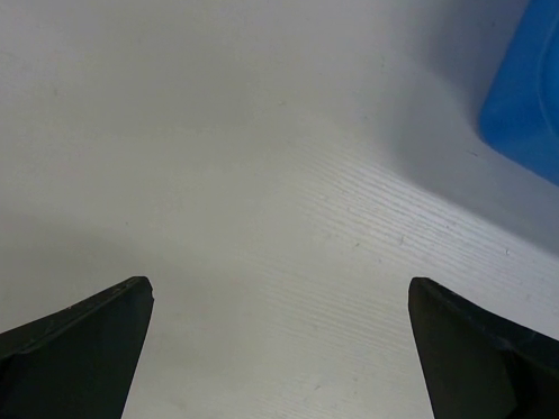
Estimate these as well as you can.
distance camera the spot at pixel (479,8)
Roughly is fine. 34 centimeters.
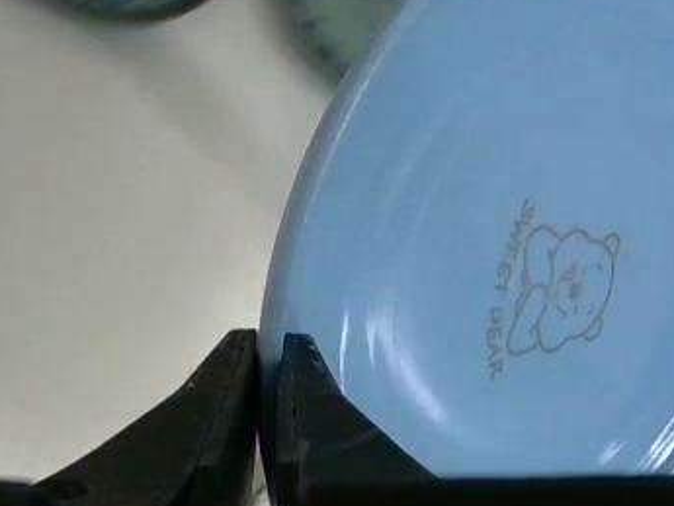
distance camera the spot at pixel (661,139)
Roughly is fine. 19 centimeters.
